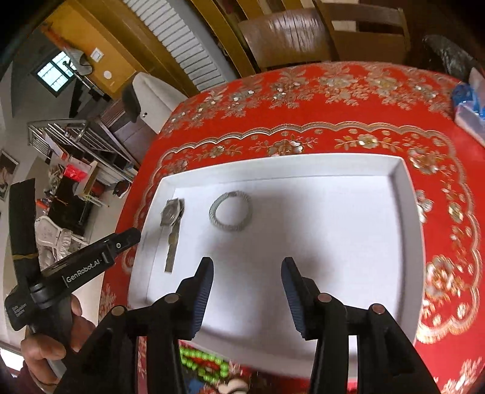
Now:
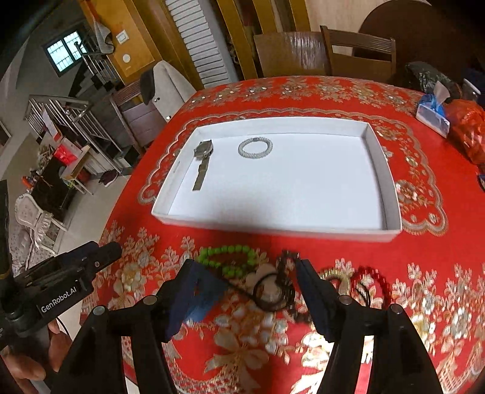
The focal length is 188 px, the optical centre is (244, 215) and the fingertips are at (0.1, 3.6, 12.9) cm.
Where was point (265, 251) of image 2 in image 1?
[239, 363]
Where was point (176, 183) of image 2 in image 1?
[148, 259]
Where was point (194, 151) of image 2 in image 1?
[161, 215]
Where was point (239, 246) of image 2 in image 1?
[212, 356]
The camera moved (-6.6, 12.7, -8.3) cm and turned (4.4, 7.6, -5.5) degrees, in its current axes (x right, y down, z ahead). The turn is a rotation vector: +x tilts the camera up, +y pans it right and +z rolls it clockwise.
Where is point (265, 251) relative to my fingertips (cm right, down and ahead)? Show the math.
Same point in image 1: (239, 363)
Lens distortion: too large to triangulate
Estimated depth ≈ 22.3 cm
Right of the camera ≈ 2.6 cm
Down from the camera ≈ 4.4 cm
From the fingertips = (right, down, depth) − fingertips = (2.6, 4.4, 22.3) − (0.1, 3.6, 12.9) = (2.5, 0.8, 9.4) cm
Between the fingers? no
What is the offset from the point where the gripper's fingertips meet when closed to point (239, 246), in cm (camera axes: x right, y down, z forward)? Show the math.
Same point in image 1: (212, 356)
Lens distortion: too large to triangulate
Estimated depth ≈ 22.8 cm
Right of the camera = (x − centre x) × depth / focal length = (239 − 244) × 22.8 / 188 = -0.6 cm
Down from the camera = (y − centre y) × depth / focal length = (246 − 215) × 22.8 / 188 = 3.8 cm
From the fingertips = (right, down, depth) − fingertips = (-0.6, 3.8, 22.8) − (0.1, 3.6, 12.9) = (-0.7, 0.2, 9.9) cm
Between the fingers? no
